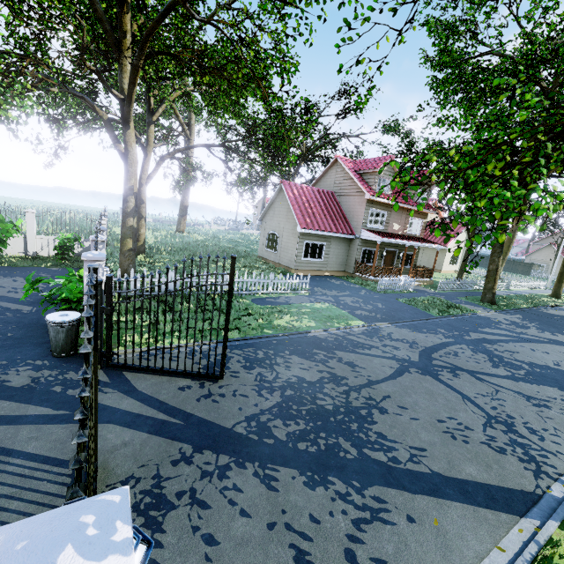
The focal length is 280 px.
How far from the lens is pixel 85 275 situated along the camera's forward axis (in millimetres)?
5910

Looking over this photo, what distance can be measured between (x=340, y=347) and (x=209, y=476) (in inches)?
239

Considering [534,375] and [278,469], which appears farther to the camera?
[534,375]

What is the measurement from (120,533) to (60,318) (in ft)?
22.9

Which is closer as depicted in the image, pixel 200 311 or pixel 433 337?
pixel 200 311

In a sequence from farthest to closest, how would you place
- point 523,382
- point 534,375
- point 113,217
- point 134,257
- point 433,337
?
point 113,217, point 134,257, point 433,337, point 534,375, point 523,382

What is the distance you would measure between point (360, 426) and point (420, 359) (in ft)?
15.3

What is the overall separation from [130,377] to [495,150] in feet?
25.4

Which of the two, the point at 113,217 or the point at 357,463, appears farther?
the point at 113,217

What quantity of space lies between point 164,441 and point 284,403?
2443 mm

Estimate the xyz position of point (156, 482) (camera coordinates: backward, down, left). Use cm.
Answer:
(-395, 281, 176)

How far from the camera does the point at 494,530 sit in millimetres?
3961

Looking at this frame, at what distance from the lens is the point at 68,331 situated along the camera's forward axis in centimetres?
650

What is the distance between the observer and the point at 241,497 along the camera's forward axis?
391cm

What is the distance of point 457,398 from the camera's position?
7.22 meters

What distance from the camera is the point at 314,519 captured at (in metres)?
3.75

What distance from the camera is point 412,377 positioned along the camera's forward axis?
26.2 ft

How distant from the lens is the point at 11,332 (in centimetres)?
739

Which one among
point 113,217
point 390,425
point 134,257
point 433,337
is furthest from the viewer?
point 113,217

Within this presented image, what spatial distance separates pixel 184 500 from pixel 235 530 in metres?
0.79

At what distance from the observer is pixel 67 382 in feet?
19.0

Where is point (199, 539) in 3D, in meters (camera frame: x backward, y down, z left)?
(-3.34, 3.05, 0.98)

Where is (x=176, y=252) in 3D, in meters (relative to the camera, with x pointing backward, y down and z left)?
(-20.59, -2.16, 7.69)
